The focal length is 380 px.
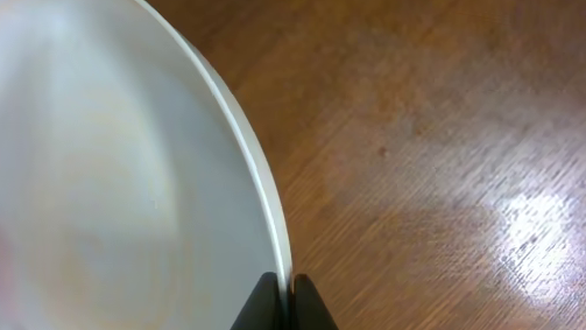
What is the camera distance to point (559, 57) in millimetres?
214

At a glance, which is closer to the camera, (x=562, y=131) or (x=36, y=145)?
(x=36, y=145)

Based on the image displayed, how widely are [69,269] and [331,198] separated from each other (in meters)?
0.129

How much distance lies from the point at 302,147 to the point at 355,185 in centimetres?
3.6

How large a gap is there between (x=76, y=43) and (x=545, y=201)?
0.240 m

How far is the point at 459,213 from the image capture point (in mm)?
212

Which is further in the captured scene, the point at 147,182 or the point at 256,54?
the point at 256,54

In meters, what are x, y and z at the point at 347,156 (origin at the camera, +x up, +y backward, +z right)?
(0.005, -0.210, 0.030)

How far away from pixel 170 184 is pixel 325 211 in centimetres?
10.6

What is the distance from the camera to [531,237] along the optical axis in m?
0.214

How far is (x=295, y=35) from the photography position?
209 mm

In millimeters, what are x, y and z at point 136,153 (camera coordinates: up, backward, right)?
(4, -125, -52)

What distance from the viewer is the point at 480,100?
21.3cm

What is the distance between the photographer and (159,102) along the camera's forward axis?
0.371ft

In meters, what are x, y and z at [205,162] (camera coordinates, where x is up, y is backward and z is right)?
(0.001, -0.114, -0.026)

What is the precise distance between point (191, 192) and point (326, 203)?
0.340 ft

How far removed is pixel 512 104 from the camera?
0.214 m

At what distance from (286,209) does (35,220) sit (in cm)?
11.7

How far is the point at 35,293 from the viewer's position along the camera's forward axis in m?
0.166

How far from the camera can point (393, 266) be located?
21.2 cm
